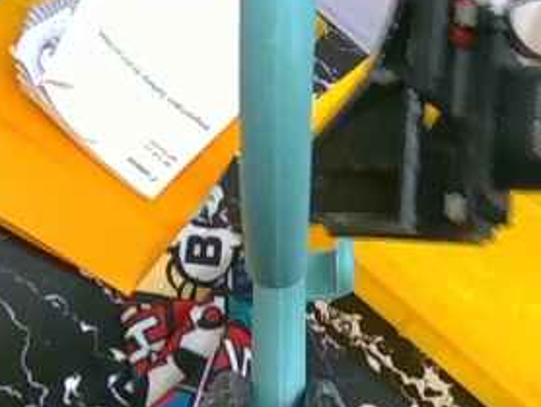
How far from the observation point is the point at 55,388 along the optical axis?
1.782 feet

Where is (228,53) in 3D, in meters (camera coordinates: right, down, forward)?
(-0.039, -0.141, 0.749)

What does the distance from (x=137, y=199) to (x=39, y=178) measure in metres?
0.079

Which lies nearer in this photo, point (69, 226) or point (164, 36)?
point (69, 226)

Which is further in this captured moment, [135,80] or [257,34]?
[135,80]

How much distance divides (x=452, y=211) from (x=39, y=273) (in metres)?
0.376

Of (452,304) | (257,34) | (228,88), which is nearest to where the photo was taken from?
(257,34)

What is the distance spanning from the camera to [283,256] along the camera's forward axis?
115 millimetres

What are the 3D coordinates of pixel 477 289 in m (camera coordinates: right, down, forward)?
(0.187, 0.077, 0.674)

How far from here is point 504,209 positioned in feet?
1.107

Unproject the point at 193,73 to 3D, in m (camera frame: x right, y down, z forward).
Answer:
(-0.070, -0.118, 0.723)

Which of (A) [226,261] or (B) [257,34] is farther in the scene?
(A) [226,261]

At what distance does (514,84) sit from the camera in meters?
0.323

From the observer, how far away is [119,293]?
0.593 meters

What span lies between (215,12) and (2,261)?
12.99 inches

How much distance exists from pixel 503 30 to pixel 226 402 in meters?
0.251

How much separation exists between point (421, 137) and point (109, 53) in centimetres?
44.0

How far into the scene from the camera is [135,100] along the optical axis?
0.682 m

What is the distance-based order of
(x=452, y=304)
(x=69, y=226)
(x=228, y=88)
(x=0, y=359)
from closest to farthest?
(x=0, y=359) → (x=69, y=226) → (x=452, y=304) → (x=228, y=88)

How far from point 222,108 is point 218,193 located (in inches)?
3.54

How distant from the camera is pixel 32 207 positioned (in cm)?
60.8

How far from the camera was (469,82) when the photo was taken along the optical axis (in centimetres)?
31.7

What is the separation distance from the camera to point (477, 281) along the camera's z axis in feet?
2.233
